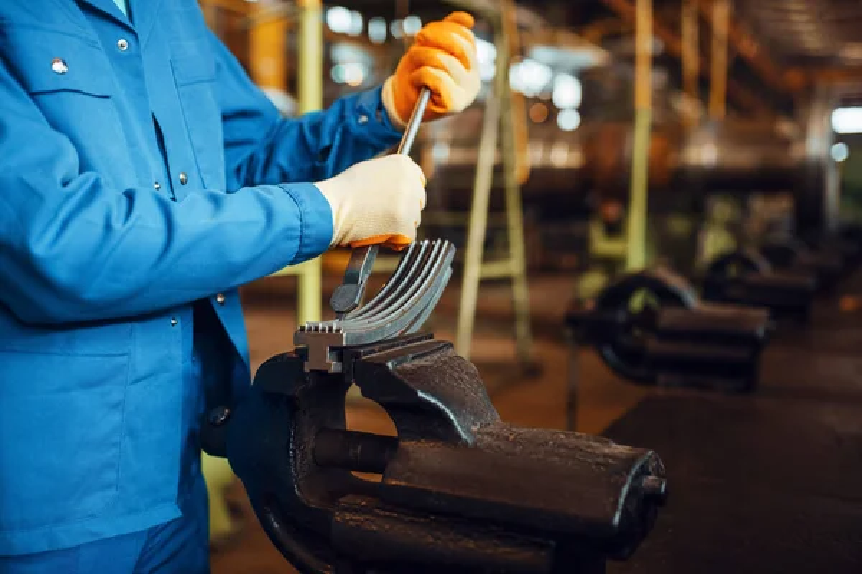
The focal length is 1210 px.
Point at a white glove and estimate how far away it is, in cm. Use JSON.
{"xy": [377, 203], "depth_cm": 167.4}
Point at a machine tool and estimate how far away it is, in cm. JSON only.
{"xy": [671, 333], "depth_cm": 261.8}
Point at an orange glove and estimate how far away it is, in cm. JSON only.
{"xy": [436, 71], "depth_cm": 185.9}
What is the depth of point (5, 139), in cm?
151.5
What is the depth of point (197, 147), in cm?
181.8
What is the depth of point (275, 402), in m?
1.59
